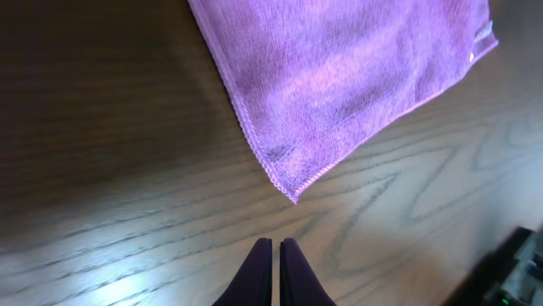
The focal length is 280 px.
Estimate how far from the lens the surface at (x=400, y=125) is. Roughly is fine.
21 cm
Taking 20 cm as the threshold, is the surface at (x=261, y=15) beyond it from the camera?
No
Is the separation between the surface at (x=215, y=133) and the camera under 6 cm?
No
The surface at (x=181, y=204) — depth? Roughly is fine.
12 cm
Which is the far one, the surface at (x=138, y=87) or the surface at (x=213, y=226)?
The surface at (x=213, y=226)
Depth of the surface at (x=175, y=257) from the viewer? Roughly is fine.
13 cm
